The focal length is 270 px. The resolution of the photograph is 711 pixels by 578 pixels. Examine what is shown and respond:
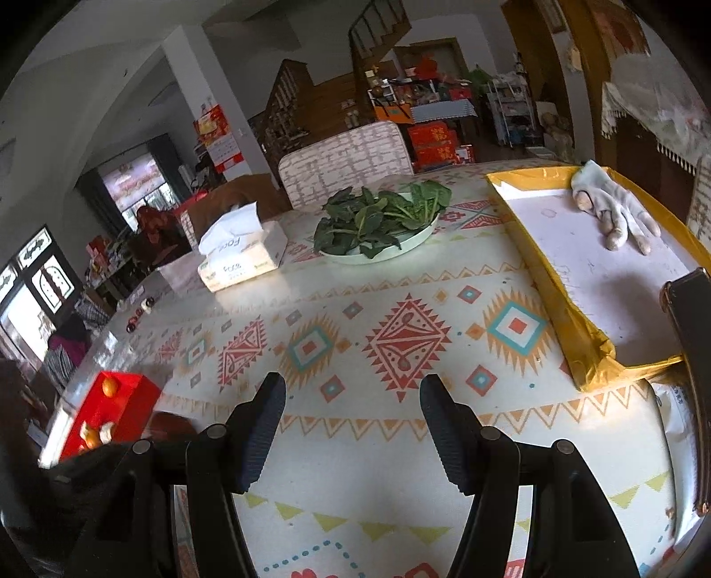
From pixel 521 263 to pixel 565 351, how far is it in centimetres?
11.6

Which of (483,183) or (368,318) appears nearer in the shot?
(368,318)

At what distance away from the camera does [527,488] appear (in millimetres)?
104

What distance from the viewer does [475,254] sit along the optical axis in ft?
0.880

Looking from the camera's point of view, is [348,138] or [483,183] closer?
[483,183]

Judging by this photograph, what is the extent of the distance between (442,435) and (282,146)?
3.878 meters

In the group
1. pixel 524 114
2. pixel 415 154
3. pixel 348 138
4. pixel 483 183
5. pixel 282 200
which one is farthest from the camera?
pixel 524 114

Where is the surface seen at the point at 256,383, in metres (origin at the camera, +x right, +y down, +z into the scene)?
(-0.092, 0.073, 0.245)

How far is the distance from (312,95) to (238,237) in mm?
4203

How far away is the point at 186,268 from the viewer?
66.4cm

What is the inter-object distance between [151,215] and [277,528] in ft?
12.985

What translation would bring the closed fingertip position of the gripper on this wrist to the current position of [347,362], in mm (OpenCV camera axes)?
(-4, 10, 97)

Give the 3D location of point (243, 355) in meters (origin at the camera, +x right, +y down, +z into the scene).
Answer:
(-0.119, 0.054, 0.283)

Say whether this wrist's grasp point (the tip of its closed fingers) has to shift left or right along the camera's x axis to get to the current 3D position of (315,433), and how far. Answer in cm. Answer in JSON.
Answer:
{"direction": "left", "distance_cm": 2.7}

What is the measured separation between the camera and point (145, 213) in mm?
2723

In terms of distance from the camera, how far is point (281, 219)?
1.992ft

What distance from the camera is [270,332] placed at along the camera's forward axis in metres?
0.296

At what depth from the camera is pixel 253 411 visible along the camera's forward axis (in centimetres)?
8.6

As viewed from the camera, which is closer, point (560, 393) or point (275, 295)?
point (560, 393)

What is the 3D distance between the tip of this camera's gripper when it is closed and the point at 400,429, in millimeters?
66

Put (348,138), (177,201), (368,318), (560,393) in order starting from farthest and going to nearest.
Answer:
(177,201), (348,138), (368,318), (560,393)

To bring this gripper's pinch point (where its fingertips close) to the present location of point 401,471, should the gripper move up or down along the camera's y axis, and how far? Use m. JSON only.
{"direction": "down", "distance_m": 0.064}

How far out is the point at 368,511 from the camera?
5.12 inches

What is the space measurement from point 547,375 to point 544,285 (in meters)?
0.073

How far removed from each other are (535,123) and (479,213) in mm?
3587

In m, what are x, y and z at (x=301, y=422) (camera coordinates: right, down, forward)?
(-0.038, 0.089, 0.196)

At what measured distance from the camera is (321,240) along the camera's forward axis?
34.0 centimetres
